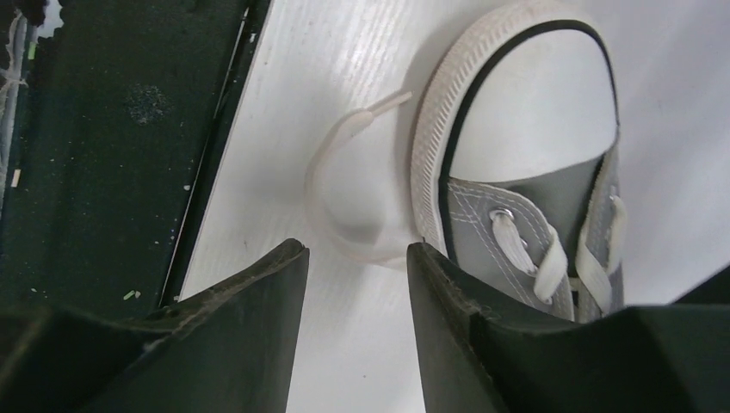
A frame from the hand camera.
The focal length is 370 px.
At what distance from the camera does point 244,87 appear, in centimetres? approximately 14.5 cm
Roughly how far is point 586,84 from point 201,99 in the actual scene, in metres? approximately 0.157 m
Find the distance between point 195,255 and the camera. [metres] approximately 0.167 m
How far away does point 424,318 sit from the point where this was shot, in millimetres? approximately 106 mm
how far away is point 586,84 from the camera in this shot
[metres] approximately 0.155 m
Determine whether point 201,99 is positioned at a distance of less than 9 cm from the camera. nope
